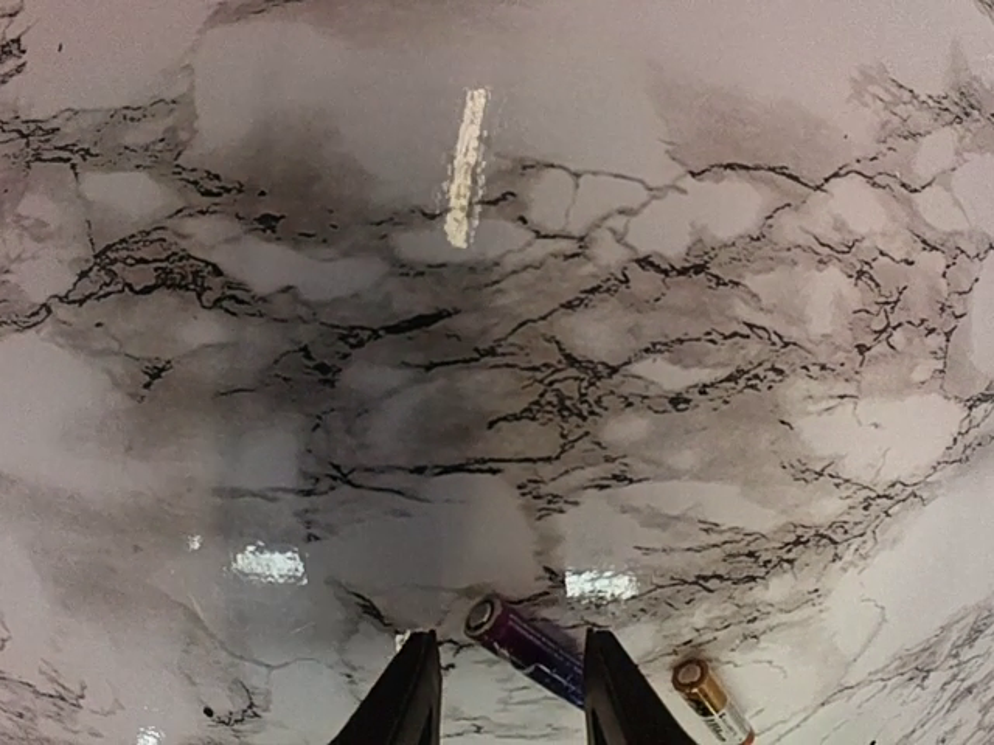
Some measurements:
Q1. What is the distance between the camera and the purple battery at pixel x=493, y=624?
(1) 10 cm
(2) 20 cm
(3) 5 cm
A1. 1

